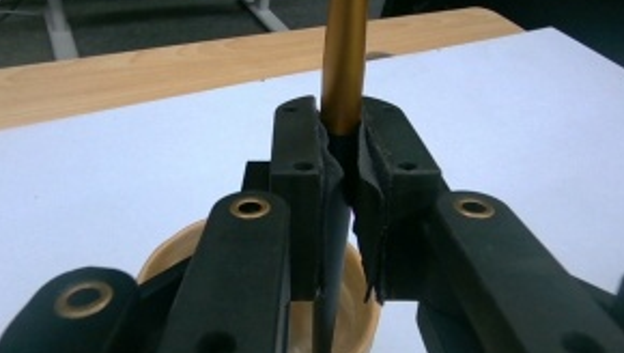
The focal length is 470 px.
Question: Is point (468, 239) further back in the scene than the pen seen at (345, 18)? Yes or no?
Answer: no

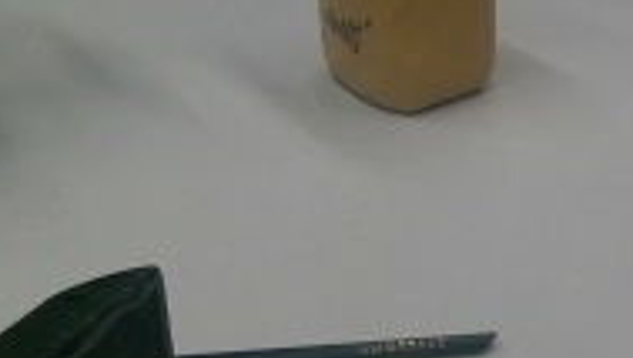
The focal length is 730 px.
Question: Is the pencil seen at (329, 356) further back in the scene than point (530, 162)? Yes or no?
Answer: no

